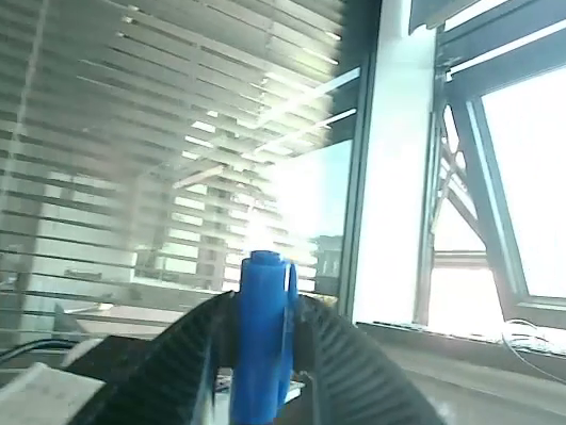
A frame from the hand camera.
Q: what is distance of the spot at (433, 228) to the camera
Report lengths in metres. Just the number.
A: 0.945
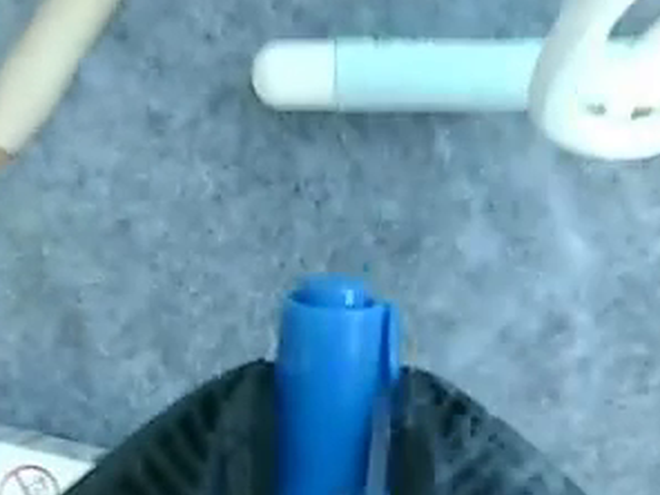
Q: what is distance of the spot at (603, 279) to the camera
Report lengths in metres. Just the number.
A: 0.180
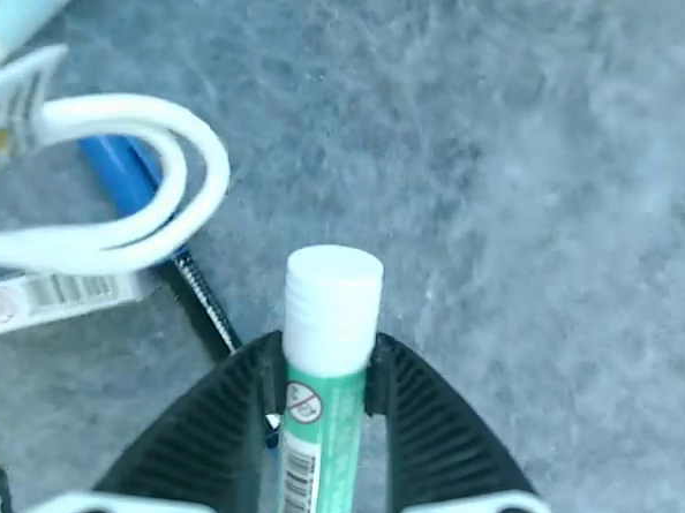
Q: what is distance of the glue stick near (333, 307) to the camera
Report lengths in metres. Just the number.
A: 0.110
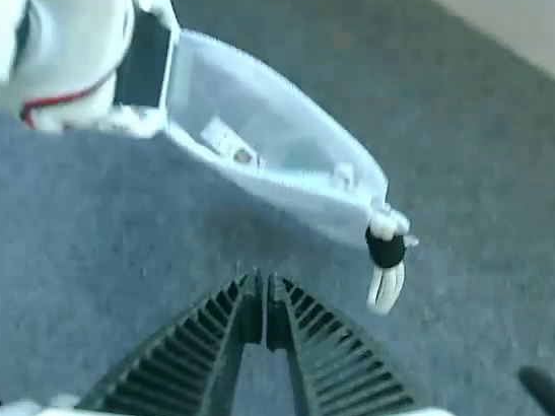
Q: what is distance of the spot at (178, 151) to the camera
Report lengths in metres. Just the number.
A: 0.483
